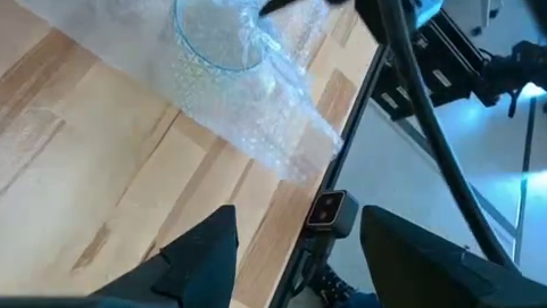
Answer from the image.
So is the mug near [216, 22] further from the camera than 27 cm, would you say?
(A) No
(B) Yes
B
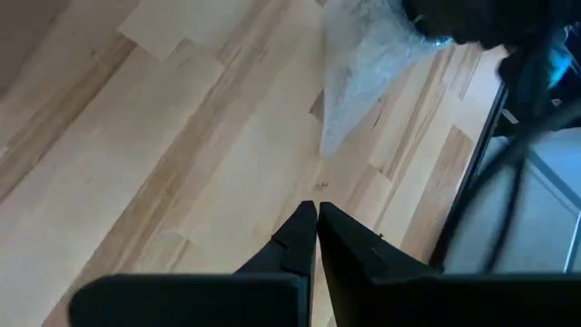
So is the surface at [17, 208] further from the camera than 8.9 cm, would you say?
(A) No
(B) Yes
B
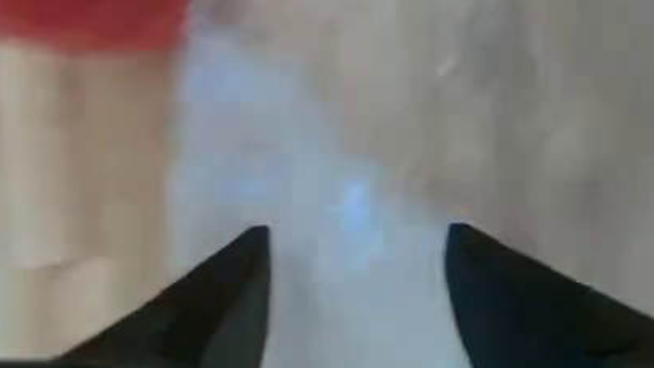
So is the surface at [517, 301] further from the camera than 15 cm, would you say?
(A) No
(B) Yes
A
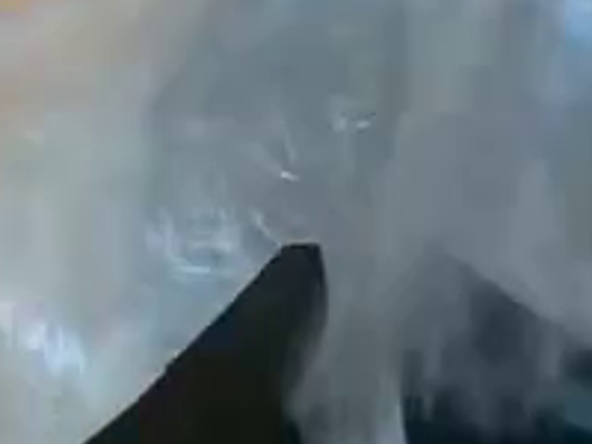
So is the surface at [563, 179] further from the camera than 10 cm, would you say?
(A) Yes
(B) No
A
